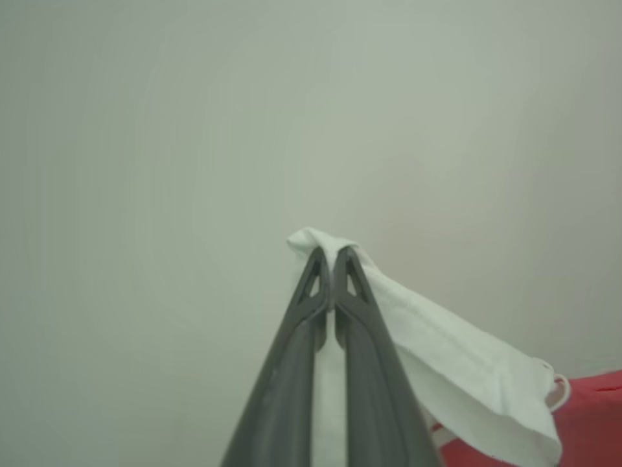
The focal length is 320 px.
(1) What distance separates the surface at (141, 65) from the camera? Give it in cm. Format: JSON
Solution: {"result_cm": 43.5}
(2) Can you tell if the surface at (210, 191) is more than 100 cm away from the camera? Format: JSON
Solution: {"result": false}
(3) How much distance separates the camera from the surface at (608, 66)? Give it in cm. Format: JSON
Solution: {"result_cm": 61.6}
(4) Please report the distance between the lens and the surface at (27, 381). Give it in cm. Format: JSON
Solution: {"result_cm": 44.2}
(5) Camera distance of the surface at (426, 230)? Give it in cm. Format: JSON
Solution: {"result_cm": 56.1}
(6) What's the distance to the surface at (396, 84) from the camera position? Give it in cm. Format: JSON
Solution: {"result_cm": 52.6}
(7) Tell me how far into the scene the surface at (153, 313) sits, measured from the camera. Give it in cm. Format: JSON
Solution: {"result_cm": 50.2}
